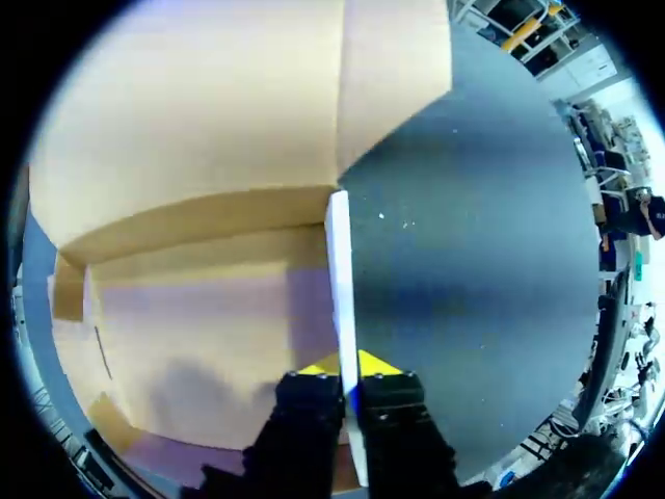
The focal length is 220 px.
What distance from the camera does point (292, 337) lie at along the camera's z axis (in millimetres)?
104

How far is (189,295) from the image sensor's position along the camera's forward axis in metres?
0.099

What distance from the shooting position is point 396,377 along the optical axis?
75mm

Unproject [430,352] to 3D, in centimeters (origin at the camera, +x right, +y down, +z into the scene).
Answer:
(5.0, 5.1, 11.6)

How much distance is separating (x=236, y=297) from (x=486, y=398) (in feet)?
0.643

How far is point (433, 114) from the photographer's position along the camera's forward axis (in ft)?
0.405

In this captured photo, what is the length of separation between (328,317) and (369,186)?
0.072 metres

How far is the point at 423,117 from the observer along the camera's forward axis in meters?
0.121

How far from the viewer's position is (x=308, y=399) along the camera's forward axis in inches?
2.52

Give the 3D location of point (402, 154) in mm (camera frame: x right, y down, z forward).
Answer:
(33, -68, 117)

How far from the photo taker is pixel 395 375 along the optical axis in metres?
0.076

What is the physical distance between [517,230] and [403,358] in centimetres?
13.4

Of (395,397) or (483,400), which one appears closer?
(395,397)

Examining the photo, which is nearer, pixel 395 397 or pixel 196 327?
pixel 395 397

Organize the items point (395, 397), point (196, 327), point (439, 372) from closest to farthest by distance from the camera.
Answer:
point (395, 397), point (196, 327), point (439, 372)

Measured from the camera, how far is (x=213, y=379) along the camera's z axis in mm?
96

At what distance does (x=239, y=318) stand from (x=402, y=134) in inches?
5.71

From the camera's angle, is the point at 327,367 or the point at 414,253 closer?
the point at 327,367

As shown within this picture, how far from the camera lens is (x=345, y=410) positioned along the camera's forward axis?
76mm

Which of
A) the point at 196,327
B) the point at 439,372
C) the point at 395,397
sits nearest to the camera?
the point at 395,397

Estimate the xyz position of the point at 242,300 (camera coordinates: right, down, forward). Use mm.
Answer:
(-54, 18, 102)

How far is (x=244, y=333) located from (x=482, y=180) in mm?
183

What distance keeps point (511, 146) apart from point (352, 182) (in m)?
0.172
